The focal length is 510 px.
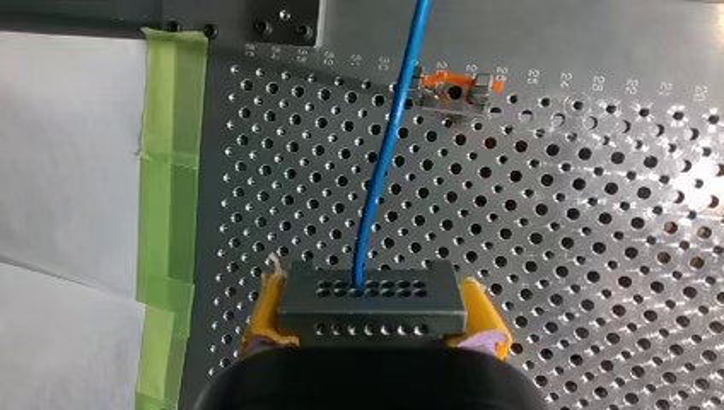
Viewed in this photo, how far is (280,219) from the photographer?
0.391 m

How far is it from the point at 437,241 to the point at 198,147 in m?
0.196

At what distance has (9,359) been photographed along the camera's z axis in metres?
0.481

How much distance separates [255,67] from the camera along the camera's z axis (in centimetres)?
37.8

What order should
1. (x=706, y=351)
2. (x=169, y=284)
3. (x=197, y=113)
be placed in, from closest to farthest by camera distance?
(x=706, y=351), (x=197, y=113), (x=169, y=284)

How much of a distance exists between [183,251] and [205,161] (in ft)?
0.250

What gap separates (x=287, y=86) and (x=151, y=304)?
0.702ft

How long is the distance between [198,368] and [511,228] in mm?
275

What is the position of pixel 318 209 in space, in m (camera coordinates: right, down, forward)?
(-0.034, -0.008, 0.383)

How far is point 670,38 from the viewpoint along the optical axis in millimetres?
317

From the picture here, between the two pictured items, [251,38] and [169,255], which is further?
[169,255]

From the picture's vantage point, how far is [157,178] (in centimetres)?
40.9

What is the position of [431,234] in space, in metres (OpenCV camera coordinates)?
(0.049, 0.011, 0.373)

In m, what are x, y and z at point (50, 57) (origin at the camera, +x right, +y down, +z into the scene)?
(-0.254, -0.131, 0.417)

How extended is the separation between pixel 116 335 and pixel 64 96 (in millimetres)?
203

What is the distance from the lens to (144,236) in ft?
1.379

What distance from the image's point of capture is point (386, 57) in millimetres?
356

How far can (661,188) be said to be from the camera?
1.085ft

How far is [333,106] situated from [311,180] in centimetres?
5.6

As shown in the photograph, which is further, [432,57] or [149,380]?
[149,380]

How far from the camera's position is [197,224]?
408 millimetres

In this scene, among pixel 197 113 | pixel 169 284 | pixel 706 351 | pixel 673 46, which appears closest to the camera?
pixel 673 46
